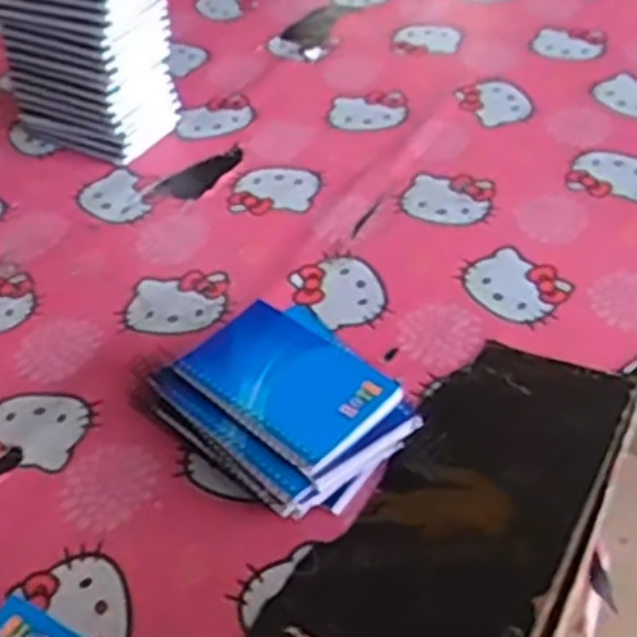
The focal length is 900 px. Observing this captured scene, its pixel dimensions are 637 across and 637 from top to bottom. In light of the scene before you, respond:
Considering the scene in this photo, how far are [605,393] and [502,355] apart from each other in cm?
7.9

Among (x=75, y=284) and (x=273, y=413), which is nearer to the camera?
(x=273, y=413)

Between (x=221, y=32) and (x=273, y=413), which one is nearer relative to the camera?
(x=273, y=413)

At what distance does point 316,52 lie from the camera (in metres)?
1.023

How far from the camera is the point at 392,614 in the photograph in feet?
1.741

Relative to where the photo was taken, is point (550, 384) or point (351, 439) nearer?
point (351, 439)

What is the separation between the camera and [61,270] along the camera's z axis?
76.5 cm

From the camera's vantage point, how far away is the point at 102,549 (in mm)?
573

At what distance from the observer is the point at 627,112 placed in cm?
91.5

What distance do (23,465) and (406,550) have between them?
26.8cm

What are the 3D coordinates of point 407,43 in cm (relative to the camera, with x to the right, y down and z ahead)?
(10.4, -32.0, 103.4)

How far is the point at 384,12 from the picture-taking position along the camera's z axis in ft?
3.592

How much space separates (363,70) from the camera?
992 millimetres

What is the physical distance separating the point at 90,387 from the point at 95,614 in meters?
0.187

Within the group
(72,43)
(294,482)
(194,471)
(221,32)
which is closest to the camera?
(294,482)

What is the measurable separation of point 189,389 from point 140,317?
14.7 cm

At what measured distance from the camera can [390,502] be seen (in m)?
0.586

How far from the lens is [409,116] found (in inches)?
36.32

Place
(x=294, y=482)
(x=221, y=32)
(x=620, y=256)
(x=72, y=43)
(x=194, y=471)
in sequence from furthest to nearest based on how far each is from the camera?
1. (x=221, y=32)
2. (x=72, y=43)
3. (x=620, y=256)
4. (x=194, y=471)
5. (x=294, y=482)

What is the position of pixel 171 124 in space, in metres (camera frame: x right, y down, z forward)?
(-0.150, -0.198, 0.914)

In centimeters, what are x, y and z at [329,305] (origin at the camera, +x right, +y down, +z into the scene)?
(0.9, -1.0, 72.1)

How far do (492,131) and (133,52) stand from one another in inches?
14.05

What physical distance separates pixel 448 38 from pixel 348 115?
0.205m
